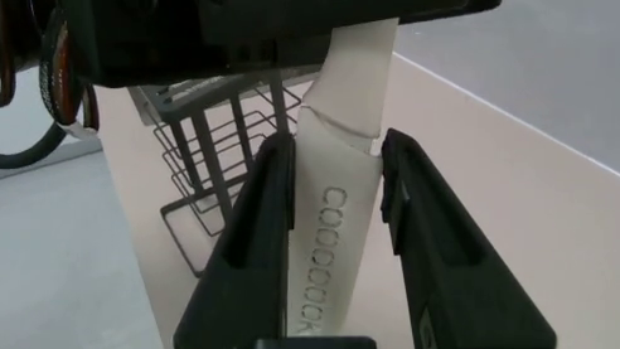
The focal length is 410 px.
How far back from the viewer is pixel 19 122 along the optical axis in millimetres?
1615

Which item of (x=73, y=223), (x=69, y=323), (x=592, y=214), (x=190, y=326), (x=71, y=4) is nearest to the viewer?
(x=190, y=326)

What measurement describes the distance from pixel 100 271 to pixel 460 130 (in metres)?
1.240

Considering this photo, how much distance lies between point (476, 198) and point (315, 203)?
439 millimetres

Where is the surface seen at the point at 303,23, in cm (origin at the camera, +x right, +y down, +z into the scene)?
(-0.1, -3.6, 9.6)

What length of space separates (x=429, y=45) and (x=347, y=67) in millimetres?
787

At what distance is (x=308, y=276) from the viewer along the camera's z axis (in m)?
0.130

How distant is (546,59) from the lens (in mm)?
615

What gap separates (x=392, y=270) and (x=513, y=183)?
0.739 feet

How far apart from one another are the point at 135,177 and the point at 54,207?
1341mm

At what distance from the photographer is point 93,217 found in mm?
1559

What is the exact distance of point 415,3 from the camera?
96 mm

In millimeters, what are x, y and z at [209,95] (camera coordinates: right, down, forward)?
(-76, -61, 315)

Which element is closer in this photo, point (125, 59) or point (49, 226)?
point (125, 59)

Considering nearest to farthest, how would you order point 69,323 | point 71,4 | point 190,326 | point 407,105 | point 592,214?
point 190,326 < point 71,4 < point 592,214 < point 407,105 < point 69,323

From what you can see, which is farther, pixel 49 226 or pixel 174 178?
pixel 49 226

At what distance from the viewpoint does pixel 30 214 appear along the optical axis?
1603 mm

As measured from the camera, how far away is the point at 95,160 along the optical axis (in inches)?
71.48

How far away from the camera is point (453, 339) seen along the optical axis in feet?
0.222

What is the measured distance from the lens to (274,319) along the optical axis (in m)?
0.069

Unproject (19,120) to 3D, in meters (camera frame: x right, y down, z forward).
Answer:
(-1.131, -0.212, 1.608)

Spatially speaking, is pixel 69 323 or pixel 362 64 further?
pixel 69 323

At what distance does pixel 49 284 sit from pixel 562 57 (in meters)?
1.519
